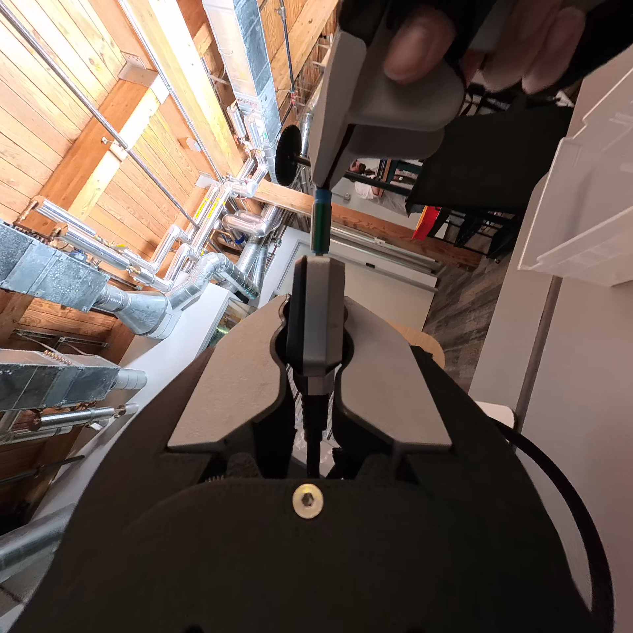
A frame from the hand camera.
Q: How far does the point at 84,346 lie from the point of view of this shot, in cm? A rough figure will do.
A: 271 cm
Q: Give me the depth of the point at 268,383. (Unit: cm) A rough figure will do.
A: 8 cm
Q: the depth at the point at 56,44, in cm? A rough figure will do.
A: 174 cm
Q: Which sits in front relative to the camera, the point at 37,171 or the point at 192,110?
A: the point at 37,171
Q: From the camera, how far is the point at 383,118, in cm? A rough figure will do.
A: 12 cm
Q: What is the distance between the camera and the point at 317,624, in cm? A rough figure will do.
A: 4 cm
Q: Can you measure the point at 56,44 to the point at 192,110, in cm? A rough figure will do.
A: 86 cm
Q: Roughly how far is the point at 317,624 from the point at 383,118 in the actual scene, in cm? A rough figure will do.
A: 16 cm
